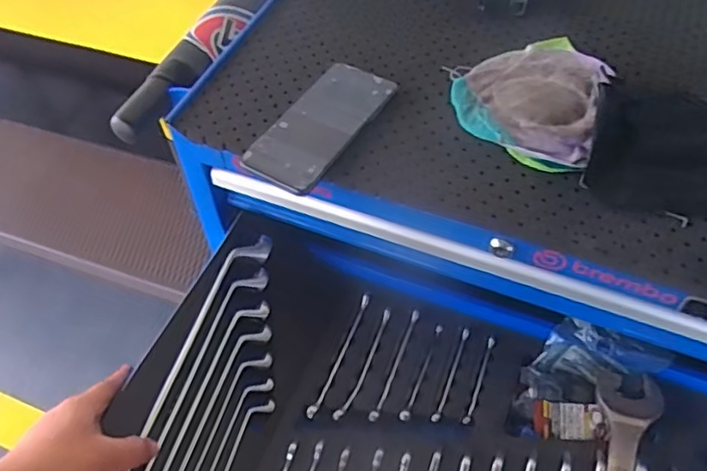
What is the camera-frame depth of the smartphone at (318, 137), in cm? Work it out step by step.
Edges: (365, 71), (269, 180)
Real size parallel to the image plane ≈ 13.8 cm
Apparent size = √((365 − 269)² + (180 − 71)²) = 145 px
Focal length ≈ 600 px
Distance from the camera = focal length × real size ÷ apparent size = 600 × 13.8 ÷ 145 = 57.1 cm
